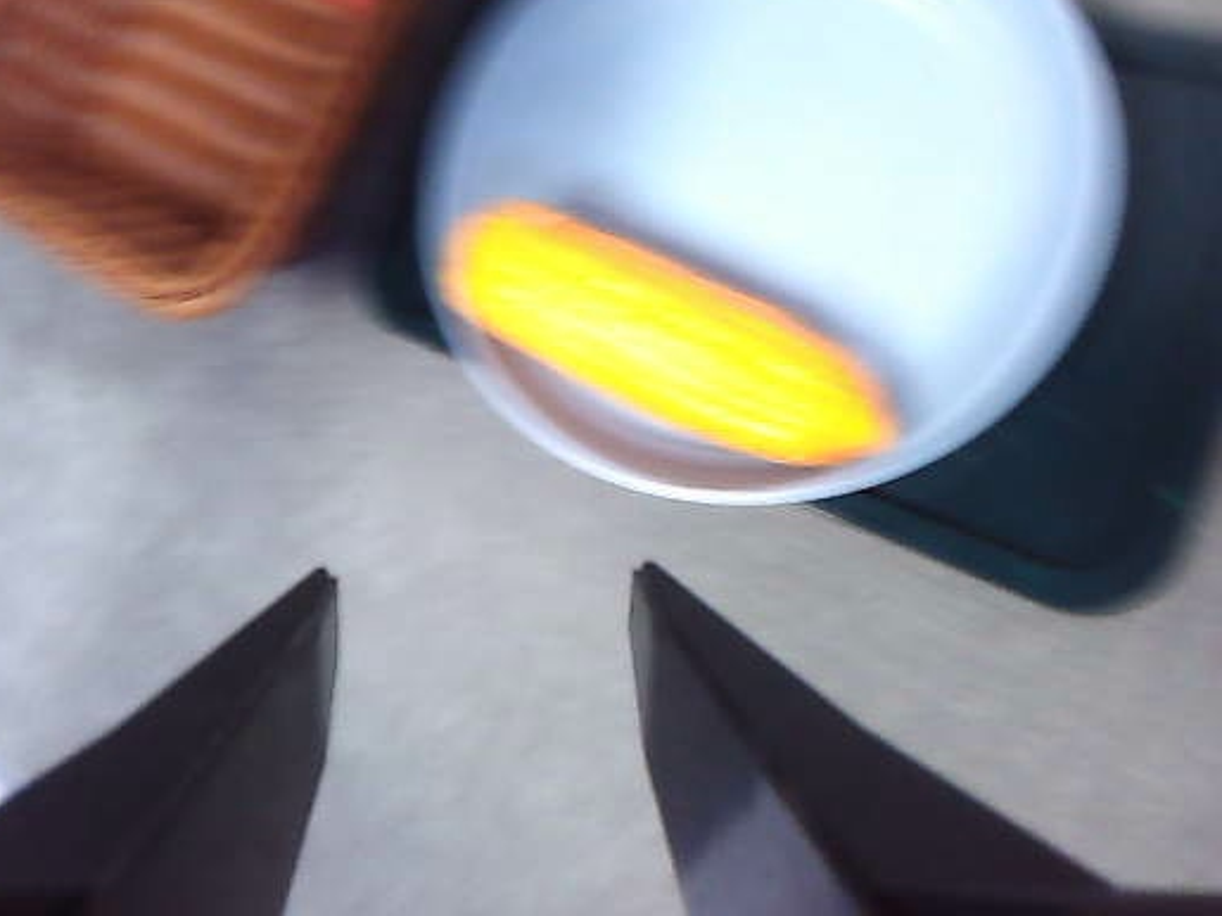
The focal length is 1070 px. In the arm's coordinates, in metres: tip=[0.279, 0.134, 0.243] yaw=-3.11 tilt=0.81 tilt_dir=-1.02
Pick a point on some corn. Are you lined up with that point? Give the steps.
Corn: pixel (691, 352)
Going straight down, the gripper lands at: (828, 656)
Error right in the picture ≈ -0.020 m
Error up in the picture ≈ 0.080 m
Picture right, in the arm's axes = (cos(yaw), sin(yaw)) = (cos(-3.11), sin(-3.11)) = (-1.000, -0.032)
Picture up, in the arm's axes = (-sin(yaw), cos(yaw)) = (0.032, -1.000)
Move = error right * picture right + error up * picture up = -0.020 * (-1.000, -0.032) + 0.080 * (0.032, -1.000) = (0.023, -0.079) m
Goal = tip + move = (0.279, 0.134) + (0.023, -0.079) = (0.302, 0.055) m
Length of the move = sqrt(0.023^2 + (-0.079)^2) = 0.082 m
Lined up (within 0.02 m)? 0.082 >= 0.02, so no
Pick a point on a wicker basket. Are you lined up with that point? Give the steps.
Wicker basket: pixel (155, 91)
Going straight down, the gripper lands at: (828, 656)
Error right in the picture ≈ -0.249 m
Error up in the picture ≈ 0.230 m
Picture right, in the arm's axes = (cos(yaw), sin(yaw)) = (cos(-3.11), sin(-3.11)) = (-1.000, -0.032)
Picture up, in the arm's axes = (-sin(yaw), cos(yaw)) = (0.032, -1.000)
Move = error right * picture right + error up * picture up = -0.249 * (-1.000, -0.032) + 0.230 * (0.032, -1.000) = (0.256, -0.222) m
Goal = tip + move = (0.279, 0.134) + (0.256, -0.222) = (0.535, -0.088) m
Length of the move = sqrt(0.256^2 + (-0.222)^2) = 0.339 m
Lined up (within 0.02 m)? 0.339 >= 0.02, so no
